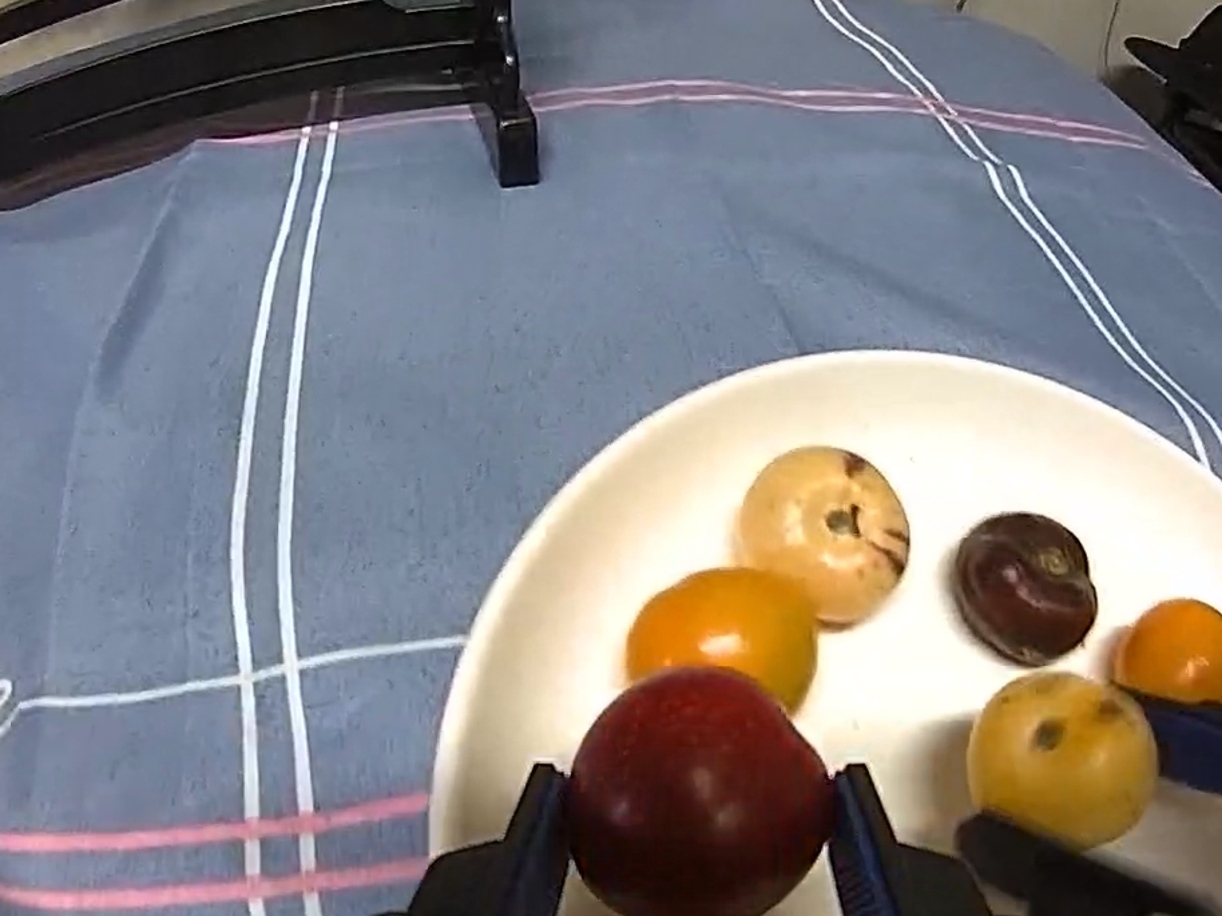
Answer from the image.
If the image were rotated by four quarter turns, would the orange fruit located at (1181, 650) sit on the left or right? Right.
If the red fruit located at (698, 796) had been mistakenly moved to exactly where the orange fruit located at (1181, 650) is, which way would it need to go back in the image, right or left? Left.
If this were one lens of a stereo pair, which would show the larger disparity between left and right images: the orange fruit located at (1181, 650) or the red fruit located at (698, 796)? The red fruit.
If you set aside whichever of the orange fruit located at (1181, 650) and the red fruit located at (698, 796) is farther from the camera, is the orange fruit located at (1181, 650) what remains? No.
